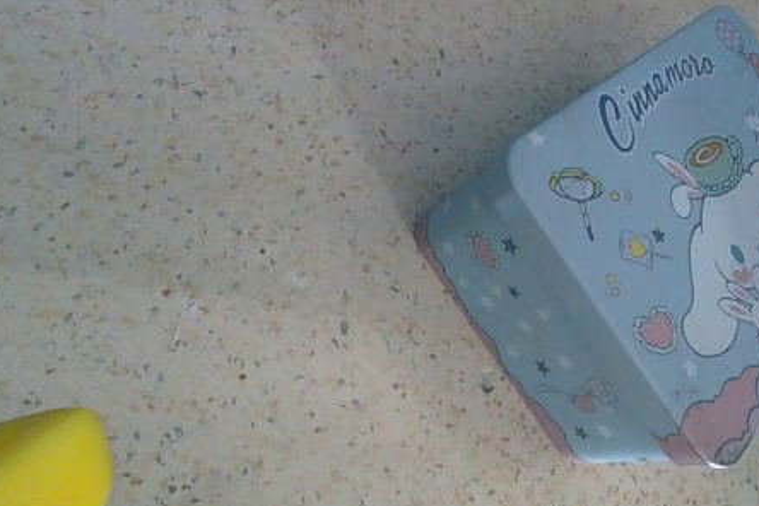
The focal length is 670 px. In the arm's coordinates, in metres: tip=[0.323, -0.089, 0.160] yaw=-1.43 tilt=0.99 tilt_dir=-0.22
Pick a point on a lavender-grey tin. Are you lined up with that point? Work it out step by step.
Lavender-grey tin: at (648, 270)
Going straight down, the gripper lands at: (219, 477)
Error right in the image ≈ 0.119 m
Error up in the image ≈ 0.067 m
Image right, in the arm's axes = (cos(yaw), sin(yaw)) = (cos(-1.43), sin(-1.43)) = (0.140, -0.990)
Image up, in the arm's axes = (-sin(yaw), cos(yaw)) = (0.990, 0.140)
Move = error right × image right + error up × image up = 0.119 × (0.140, -0.990) + 0.067 × (0.990, 0.140) = (0.083, -0.108) m
Goal = tip + move = (0.323, -0.089) + (0.083, -0.108) = (0.406, -0.197) m
Distance to move = √(0.083² + (-0.108)²) = 0.136 m
Lined up (within 0.02 m)? 0.136 ≥ 0.02, so no
